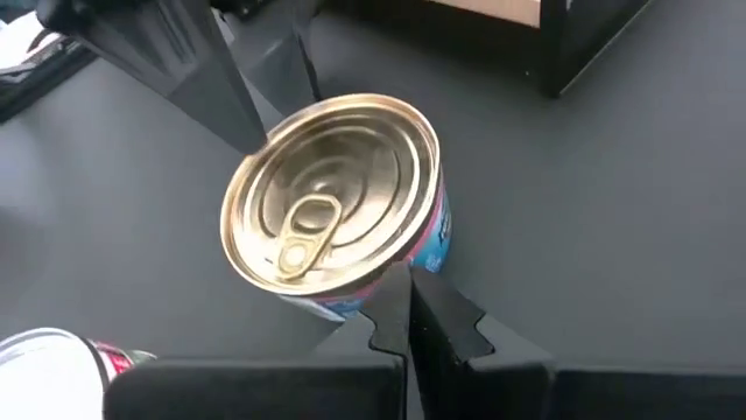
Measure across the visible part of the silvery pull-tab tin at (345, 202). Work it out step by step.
True size ~ 7.9 cm
Endpoints: (232, 263), (438, 154)
Size in the image = sqrt((438 - 232)**2 + (263 - 154)**2) = 233 px
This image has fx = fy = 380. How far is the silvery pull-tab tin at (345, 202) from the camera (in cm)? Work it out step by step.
Depth = focal length * true size / size in the image = 380 * 7.9 / 233 = 12.9 cm
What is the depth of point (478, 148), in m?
0.179
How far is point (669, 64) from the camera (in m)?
0.167
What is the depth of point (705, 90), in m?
0.155
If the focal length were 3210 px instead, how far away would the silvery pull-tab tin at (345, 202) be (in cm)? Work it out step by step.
Depth = focal length * true size / size in the image = 3210 * 7.9 / 233 = 108.8 cm
